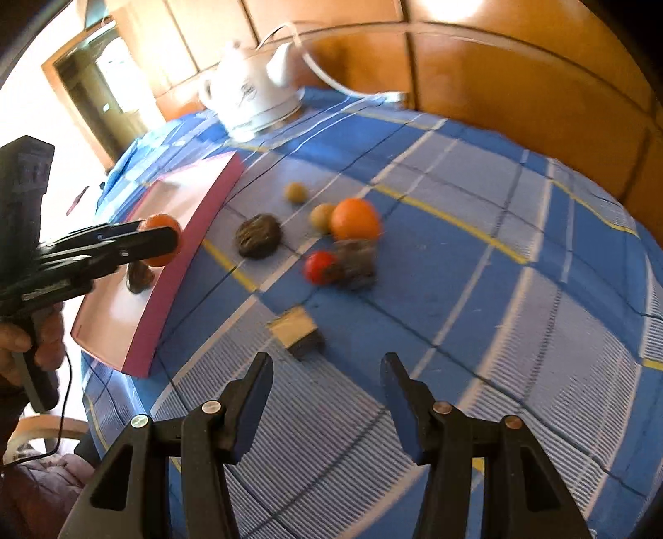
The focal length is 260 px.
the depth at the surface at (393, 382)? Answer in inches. I'd estimate 4 in.
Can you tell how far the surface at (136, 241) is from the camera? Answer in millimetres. Depth: 121 mm.
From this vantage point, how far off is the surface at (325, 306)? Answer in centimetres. Looks like 19 cm.
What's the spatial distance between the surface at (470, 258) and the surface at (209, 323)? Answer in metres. About 0.22 m apart.
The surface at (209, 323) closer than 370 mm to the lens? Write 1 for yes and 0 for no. 1
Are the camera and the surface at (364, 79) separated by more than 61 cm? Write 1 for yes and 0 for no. 0
